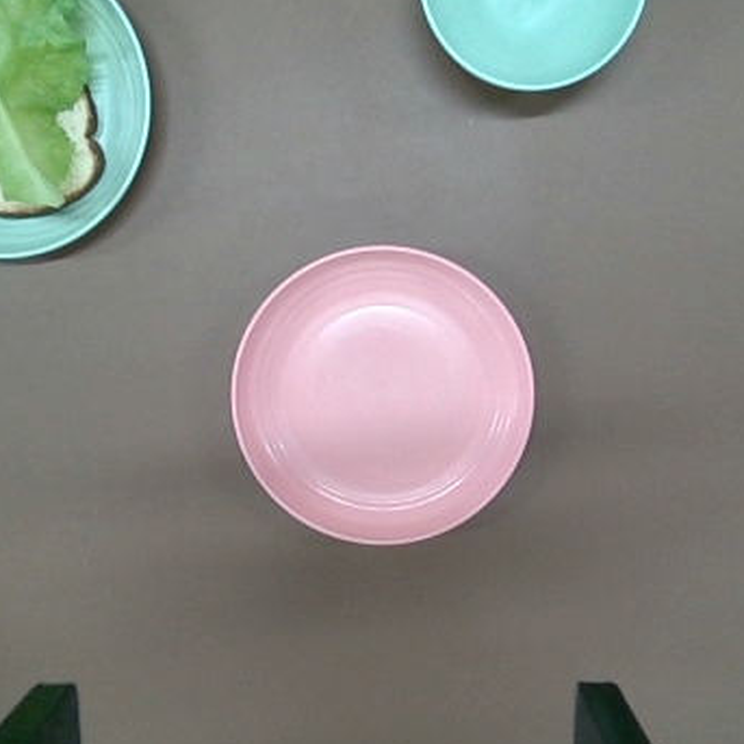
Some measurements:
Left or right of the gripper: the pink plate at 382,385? Right
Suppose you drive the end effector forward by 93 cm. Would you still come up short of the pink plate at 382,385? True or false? False
